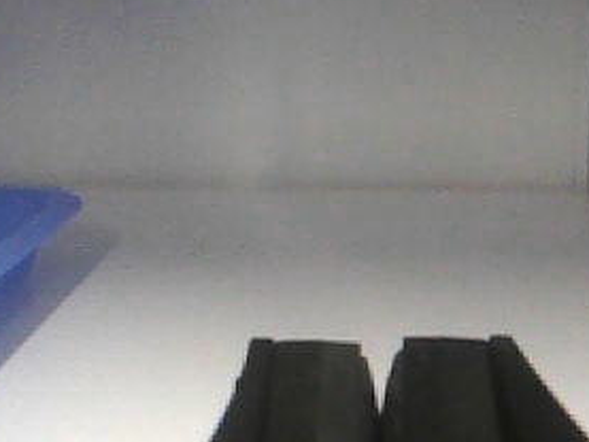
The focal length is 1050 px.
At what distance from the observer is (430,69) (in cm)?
57.3

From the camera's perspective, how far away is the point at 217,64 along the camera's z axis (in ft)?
1.91

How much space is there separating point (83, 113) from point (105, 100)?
0.046 feet

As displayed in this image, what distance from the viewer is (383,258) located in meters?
0.46

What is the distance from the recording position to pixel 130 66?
58.7 centimetres

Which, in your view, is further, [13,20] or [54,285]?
[13,20]

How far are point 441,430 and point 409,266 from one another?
1.140 ft

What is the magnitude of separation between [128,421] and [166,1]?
0.31 metres

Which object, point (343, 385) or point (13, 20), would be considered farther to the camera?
point (13, 20)

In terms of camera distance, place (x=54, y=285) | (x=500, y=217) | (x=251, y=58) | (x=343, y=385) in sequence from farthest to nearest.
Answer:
(x=251, y=58)
(x=500, y=217)
(x=54, y=285)
(x=343, y=385)

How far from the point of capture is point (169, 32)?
581 mm

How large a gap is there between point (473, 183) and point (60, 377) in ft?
0.97

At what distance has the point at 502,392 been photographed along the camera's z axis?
10.5cm

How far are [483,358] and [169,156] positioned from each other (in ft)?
1.61

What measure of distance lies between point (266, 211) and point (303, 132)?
6.0 centimetres

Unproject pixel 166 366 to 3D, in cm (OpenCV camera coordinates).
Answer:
(-4.1, 4.7, 35.6)

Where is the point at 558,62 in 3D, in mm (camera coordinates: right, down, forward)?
(143, -86, 563)

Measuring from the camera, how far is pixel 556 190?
58.0cm

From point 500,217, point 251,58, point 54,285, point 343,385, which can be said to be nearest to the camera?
point 343,385

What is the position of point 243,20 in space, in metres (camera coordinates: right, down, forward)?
(-0.028, -0.110, 0.575)

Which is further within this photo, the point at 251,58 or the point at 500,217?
the point at 251,58

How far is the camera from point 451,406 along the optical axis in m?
0.11

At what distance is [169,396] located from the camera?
0.34m
